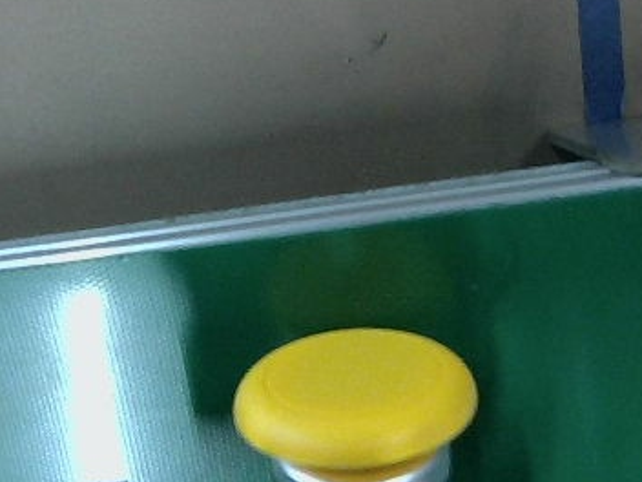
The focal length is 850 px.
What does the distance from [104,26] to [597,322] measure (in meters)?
0.14

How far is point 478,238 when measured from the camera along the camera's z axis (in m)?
0.15

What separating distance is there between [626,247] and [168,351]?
0.09 m

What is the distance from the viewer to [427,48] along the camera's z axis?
0.710 feet

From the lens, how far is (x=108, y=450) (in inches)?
6.71

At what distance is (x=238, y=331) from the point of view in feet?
0.53

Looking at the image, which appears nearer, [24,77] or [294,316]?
[294,316]

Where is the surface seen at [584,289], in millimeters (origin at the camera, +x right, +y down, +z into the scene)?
(48, 9, 155)

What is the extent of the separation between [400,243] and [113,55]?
0.11 metres

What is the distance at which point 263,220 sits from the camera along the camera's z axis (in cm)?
16.2

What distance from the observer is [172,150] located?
0.23 m

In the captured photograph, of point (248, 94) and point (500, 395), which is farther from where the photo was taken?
point (248, 94)

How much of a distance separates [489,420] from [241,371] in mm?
48

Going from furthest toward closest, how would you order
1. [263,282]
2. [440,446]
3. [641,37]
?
[641,37], [263,282], [440,446]

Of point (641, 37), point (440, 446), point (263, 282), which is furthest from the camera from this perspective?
point (641, 37)

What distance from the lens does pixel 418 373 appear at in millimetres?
144

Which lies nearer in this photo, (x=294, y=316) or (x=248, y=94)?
(x=294, y=316)

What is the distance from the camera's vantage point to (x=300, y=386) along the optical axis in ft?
0.47

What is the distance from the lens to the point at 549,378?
0.16m

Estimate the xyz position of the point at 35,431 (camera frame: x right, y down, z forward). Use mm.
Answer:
(-57, 38, 171)

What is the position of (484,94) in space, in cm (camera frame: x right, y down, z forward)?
(4.2, -3.8, 21.8)

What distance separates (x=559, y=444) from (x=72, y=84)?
0.15m

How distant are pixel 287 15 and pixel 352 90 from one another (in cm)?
2.6
